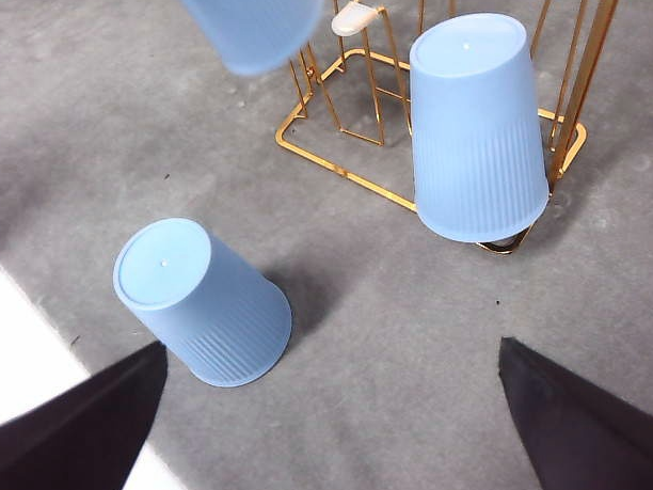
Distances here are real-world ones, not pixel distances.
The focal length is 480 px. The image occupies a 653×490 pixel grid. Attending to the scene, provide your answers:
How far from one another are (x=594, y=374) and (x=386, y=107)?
10.41 inches

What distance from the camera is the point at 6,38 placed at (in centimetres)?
62.2

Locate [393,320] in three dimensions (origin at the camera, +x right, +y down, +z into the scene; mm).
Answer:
(46, 52, 328)

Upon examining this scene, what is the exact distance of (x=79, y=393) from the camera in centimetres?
9.5

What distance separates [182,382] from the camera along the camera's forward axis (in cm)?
34.1

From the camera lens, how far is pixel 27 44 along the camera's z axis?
0.60 meters

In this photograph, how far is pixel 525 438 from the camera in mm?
109

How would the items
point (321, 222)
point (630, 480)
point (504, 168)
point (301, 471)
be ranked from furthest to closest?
point (321, 222) → point (301, 471) → point (504, 168) → point (630, 480)

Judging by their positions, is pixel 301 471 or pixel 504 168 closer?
pixel 504 168

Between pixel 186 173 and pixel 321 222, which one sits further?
pixel 186 173

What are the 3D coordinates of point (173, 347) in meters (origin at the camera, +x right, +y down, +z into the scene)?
(-0.091, 0.061, 0.288)

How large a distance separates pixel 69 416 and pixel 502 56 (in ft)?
0.73

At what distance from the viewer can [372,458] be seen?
0.29 metres

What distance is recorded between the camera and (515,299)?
0.32 m

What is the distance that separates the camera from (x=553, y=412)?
9.7cm

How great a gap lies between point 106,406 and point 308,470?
228 mm

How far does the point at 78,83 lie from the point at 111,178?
0.532 ft

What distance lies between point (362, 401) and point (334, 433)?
0.085 ft

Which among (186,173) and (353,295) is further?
(186,173)

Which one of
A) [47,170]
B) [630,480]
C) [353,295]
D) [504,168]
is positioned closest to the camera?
[630,480]

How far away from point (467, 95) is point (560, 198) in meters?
0.16

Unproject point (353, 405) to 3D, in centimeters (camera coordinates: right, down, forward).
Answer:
(1.7, 10.2, 30.8)

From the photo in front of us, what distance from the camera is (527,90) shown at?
23.8cm
